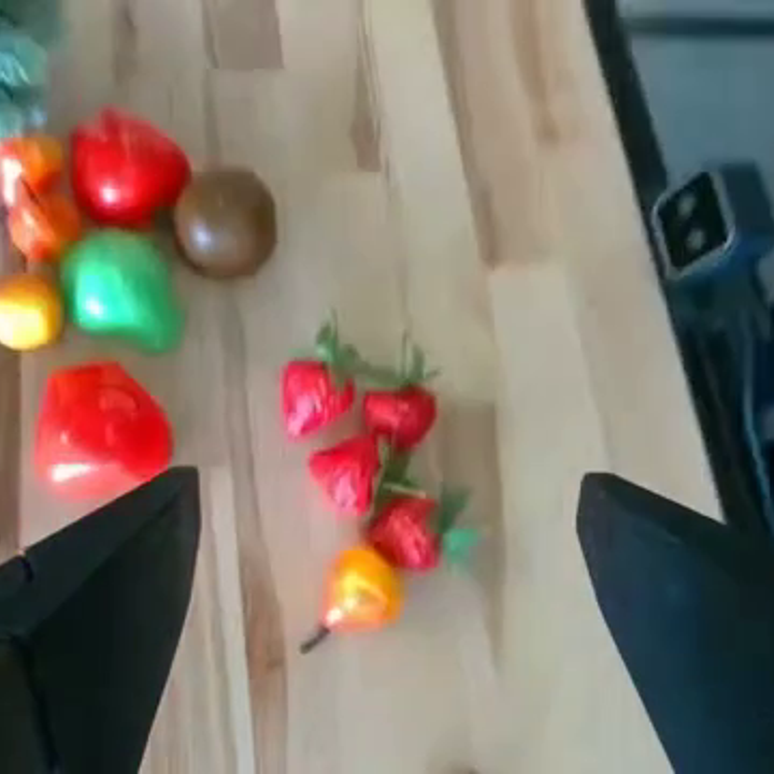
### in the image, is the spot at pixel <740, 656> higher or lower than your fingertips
The spot at pixel <740, 656> is lower in the image.

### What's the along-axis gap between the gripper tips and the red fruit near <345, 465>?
Only counting the approach direction, the red fruit near <345, 465> is forward of the fingertip plane by 161 mm.

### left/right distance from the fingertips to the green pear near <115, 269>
Lining my fingers up with the green pear near <115, 269> takes a sideways move of 101 mm left.

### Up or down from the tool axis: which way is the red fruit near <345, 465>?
In the end effector's frame, the vertical direction toward the red fruit near <345, 465> is down.

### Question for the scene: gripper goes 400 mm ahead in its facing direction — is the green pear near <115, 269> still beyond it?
No

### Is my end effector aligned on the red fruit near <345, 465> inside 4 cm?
No

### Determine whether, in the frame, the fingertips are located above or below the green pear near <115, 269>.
In the frame, the fingertips are below the green pear near <115, 269>.

